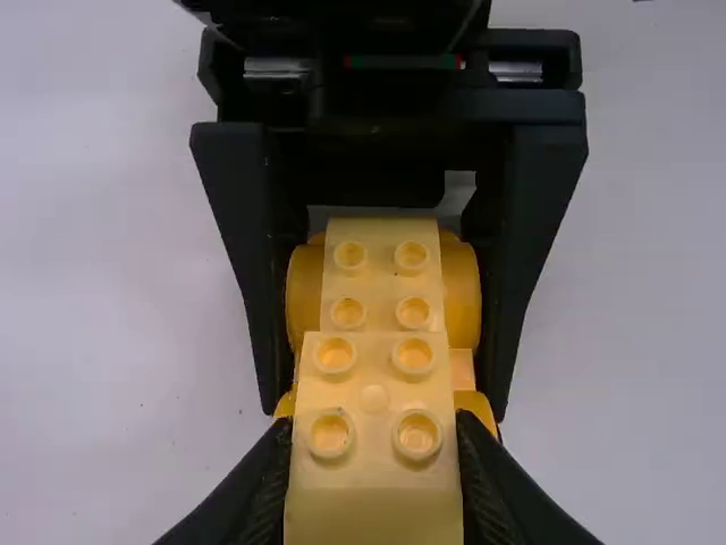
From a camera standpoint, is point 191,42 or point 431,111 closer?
point 431,111

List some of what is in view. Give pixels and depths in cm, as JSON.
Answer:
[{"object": "yellow block assembly", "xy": [378, 293], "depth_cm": 11.3}]

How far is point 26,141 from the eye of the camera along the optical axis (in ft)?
0.687

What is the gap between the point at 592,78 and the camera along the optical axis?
8.48 inches

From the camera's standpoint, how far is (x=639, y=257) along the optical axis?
6.47 inches

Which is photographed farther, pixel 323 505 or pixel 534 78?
pixel 534 78

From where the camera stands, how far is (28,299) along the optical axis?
0.544 ft

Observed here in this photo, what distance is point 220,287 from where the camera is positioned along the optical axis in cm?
16.5

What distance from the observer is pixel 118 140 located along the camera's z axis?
0.680 ft

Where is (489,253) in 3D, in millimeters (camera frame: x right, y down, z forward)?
(32, -6, 121)

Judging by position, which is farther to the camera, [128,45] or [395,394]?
[128,45]

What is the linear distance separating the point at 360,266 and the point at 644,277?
11.2cm

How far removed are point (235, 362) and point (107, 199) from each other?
100 mm

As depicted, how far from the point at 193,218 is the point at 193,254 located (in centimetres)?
1.8

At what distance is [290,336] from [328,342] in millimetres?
27

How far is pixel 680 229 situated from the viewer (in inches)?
6.68

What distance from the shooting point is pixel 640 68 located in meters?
0.218

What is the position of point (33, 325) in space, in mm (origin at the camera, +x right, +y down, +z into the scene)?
(-124, 18, 160)
